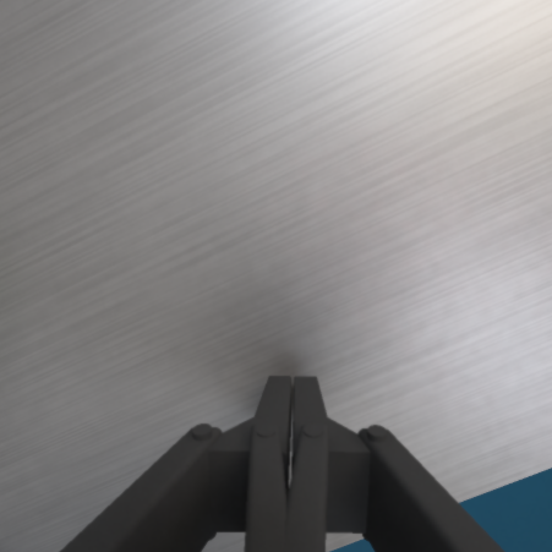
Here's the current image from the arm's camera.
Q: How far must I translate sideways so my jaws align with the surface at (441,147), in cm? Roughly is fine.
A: Right 4 centimeters.
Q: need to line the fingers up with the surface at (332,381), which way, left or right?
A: Right.
